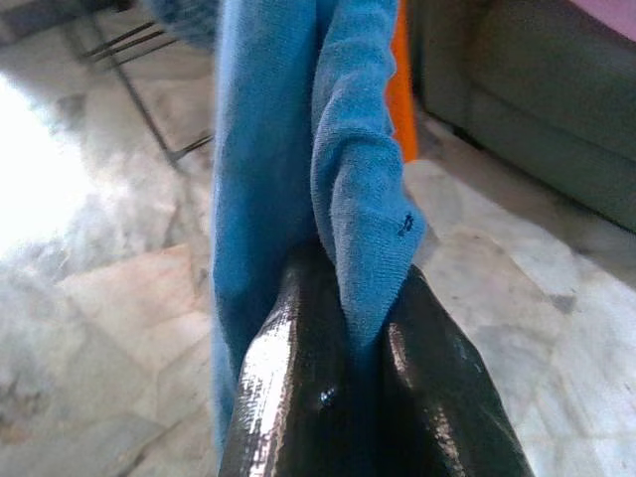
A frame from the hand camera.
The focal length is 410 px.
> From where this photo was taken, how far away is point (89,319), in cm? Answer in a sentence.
The distance from the camera to point (89,319) comes out to 89.2 centimeters.
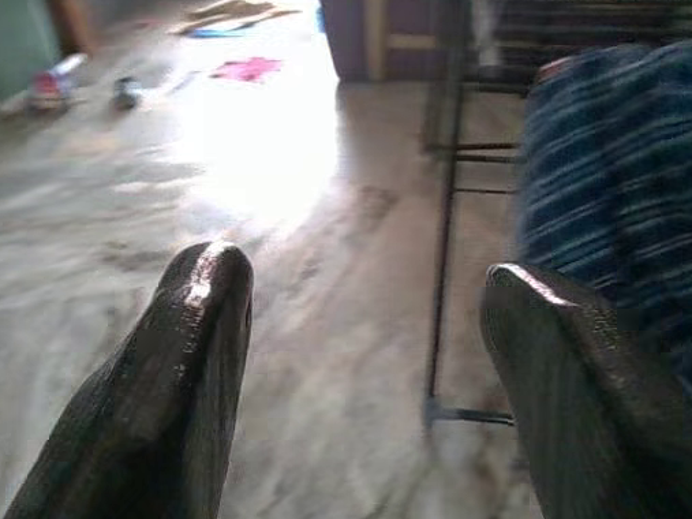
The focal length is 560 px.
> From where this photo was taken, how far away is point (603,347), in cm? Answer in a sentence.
The distance from the camera to point (603,347) comes out to 6.8 centimeters.
